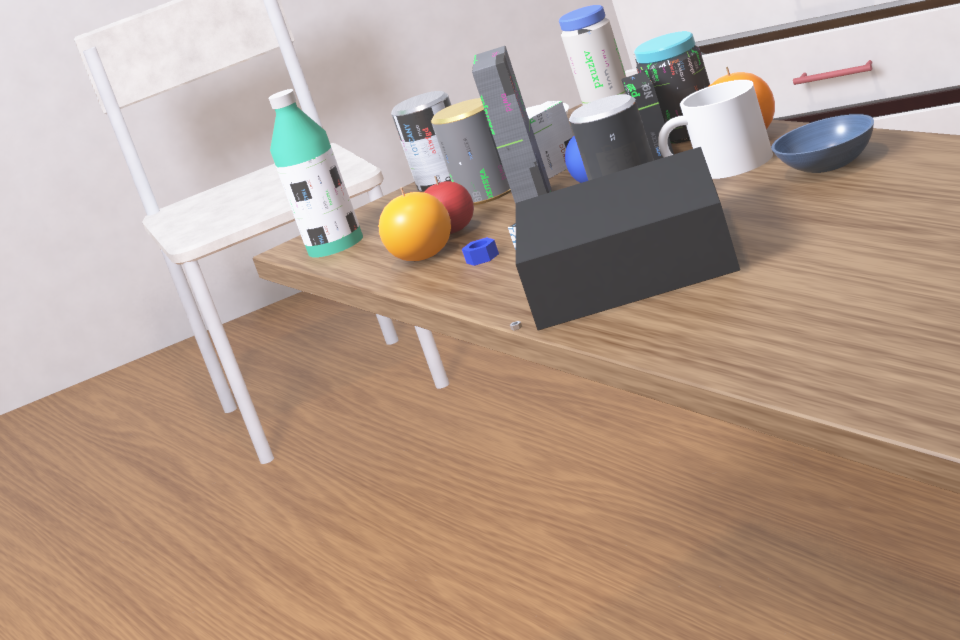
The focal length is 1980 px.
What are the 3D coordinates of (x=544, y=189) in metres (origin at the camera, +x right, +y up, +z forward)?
(0.072, 0.146, 2.216)

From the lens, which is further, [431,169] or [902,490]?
[902,490]

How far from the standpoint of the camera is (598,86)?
8.067 ft

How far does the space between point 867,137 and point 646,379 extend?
0.472 meters

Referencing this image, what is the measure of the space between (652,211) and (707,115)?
0.936 ft

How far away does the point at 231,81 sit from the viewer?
4.732 metres

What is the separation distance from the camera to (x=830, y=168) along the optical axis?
6.627ft

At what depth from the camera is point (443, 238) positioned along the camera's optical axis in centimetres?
217.7

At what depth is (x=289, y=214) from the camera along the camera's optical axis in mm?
3768

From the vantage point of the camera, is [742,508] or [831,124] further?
[742,508]

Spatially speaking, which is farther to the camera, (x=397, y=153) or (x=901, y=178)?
(x=397, y=153)

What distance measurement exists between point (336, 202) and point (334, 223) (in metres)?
0.025

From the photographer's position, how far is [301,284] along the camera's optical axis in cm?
233.3

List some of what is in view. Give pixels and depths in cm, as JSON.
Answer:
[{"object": "can", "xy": [610, 135], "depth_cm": 209.8}, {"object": "mug", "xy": [724, 128], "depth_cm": 210.4}]

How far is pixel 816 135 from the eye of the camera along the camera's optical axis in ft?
6.854

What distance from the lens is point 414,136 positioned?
2.425m

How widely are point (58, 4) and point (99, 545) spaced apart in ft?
4.724

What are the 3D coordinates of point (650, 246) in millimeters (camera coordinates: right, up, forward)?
(158, 68, 1833)
